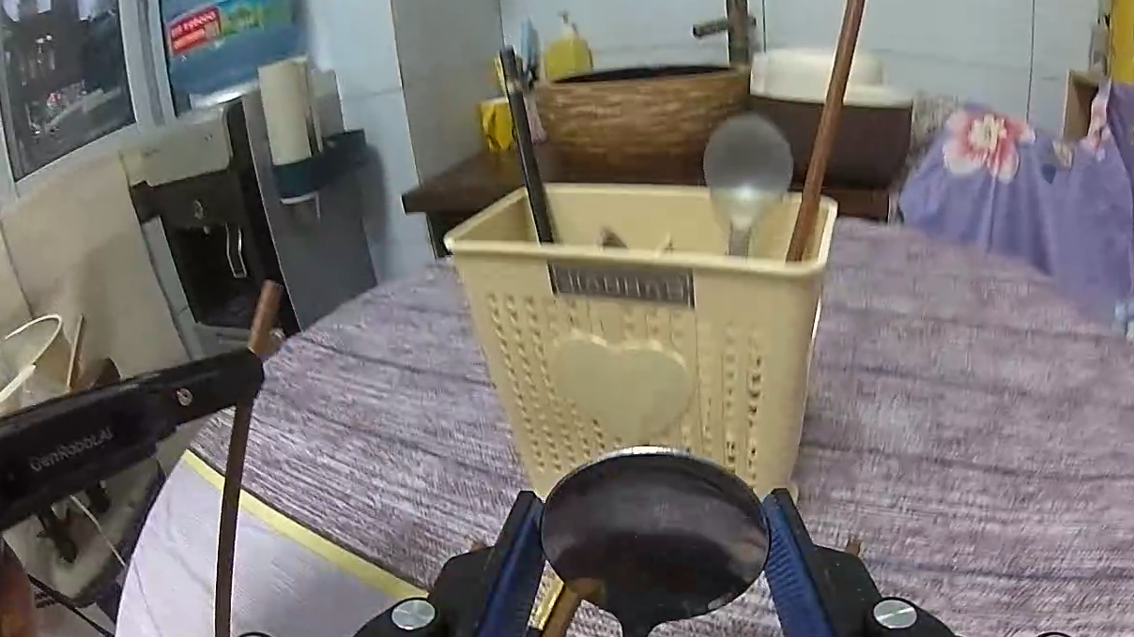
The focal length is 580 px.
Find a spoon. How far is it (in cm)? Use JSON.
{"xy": [747, 157], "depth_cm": 21.7}
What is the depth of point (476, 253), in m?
0.207
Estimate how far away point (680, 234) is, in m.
0.249
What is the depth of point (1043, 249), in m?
0.647
